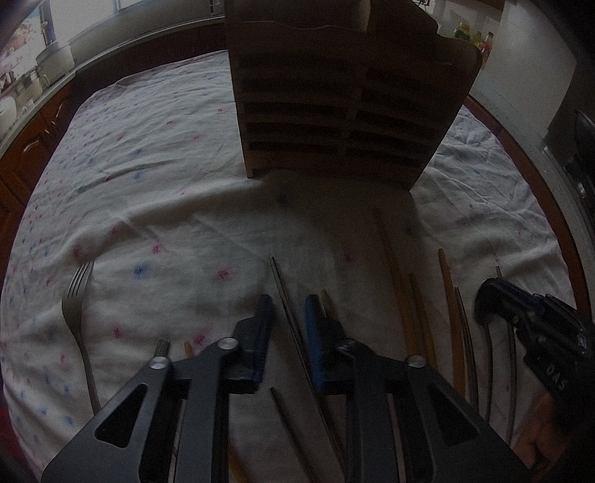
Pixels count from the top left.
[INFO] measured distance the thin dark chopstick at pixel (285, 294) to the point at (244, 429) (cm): 8.3
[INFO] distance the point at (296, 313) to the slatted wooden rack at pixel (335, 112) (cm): 12.0
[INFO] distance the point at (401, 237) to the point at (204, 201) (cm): 14.3
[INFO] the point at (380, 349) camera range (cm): 11.5
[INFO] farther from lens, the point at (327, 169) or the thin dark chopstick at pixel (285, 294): point at (327, 169)
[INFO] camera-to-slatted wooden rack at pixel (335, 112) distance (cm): 12.0
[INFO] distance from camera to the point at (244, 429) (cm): 9.1
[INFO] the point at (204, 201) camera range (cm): 15.4
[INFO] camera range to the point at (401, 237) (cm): 15.1
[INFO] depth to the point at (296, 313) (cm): 12.4
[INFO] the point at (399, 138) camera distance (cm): 13.2
